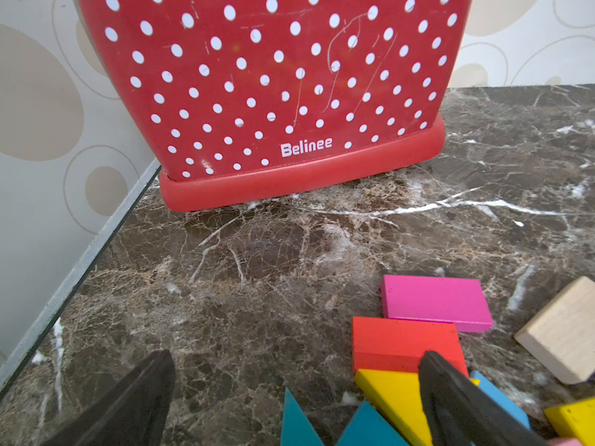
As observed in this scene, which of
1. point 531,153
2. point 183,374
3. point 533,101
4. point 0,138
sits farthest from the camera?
point 533,101

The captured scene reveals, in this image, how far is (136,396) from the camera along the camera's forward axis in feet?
0.24

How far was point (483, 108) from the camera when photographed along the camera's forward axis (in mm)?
305

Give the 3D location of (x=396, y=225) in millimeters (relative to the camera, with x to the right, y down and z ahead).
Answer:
(85, 2, 216)

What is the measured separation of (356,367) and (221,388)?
85 mm

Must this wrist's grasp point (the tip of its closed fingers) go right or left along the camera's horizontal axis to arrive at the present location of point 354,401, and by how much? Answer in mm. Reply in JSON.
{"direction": "right", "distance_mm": 34}

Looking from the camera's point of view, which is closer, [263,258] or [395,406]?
[395,406]

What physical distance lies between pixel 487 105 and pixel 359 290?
28.9cm

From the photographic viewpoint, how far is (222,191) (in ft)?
0.73

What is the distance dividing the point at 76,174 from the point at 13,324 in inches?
5.83

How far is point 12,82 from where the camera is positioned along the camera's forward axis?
21.7cm

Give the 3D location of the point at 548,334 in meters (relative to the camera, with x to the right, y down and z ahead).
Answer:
(0.143, 0.059, 0.144)

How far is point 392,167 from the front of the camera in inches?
9.27

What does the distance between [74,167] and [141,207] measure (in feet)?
0.30

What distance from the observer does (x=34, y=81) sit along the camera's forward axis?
23.3 centimetres

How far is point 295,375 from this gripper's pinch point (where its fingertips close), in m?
0.07

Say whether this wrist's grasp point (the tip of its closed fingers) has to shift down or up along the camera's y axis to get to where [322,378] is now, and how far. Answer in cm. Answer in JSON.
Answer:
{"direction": "down", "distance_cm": 3.9}

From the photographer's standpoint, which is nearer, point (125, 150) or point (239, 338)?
point (239, 338)

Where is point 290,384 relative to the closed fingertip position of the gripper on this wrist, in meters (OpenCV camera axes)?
(-0.003, 0.043, 0.057)

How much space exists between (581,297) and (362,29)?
0.672 feet

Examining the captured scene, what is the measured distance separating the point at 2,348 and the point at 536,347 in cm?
41.1

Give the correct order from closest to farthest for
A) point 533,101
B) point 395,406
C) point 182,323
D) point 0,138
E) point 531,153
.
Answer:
point 395,406 < point 182,323 < point 0,138 < point 531,153 < point 533,101

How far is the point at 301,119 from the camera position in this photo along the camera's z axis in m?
0.19

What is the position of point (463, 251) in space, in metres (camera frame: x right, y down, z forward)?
(0.128, 0.021, 0.195)

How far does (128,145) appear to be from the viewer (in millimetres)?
339

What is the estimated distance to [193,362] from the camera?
166mm

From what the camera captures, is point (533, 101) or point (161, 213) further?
point (533, 101)
